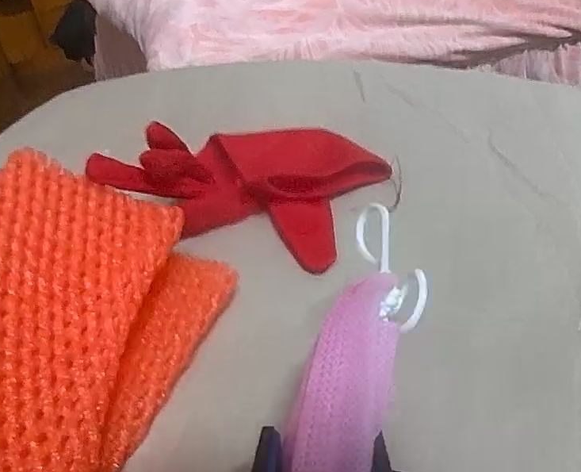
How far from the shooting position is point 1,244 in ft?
0.558

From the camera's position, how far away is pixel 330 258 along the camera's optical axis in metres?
0.227

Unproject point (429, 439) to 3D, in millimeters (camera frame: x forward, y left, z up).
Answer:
(153, -48, -69)

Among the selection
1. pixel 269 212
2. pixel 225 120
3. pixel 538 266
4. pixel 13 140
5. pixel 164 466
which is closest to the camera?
pixel 164 466

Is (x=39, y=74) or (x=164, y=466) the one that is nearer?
(x=164, y=466)

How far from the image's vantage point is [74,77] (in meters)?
2.515

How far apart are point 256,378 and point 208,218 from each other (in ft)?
0.339

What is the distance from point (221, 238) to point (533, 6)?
75.4 cm

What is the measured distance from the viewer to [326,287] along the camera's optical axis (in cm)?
21.6

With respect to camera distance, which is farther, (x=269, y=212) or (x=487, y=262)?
(x=269, y=212)

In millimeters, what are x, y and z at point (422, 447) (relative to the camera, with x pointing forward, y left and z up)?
(151, -45, -71)

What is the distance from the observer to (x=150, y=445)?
0.552ft

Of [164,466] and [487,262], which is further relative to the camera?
[487,262]

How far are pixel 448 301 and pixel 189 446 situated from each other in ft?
0.397

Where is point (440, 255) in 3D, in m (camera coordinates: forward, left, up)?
(0.220, -0.070, -0.008)

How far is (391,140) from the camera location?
30.5 centimetres

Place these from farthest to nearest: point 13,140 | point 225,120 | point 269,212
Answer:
point 13,140 > point 225,120 > point 269,212

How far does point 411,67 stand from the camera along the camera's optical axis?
0.392m

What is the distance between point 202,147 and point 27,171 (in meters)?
0.130

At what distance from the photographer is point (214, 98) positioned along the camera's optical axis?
0.402m

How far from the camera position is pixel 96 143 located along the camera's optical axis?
387 millimetres

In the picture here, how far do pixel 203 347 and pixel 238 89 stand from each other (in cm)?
26.8

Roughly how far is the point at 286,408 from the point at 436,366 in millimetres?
59
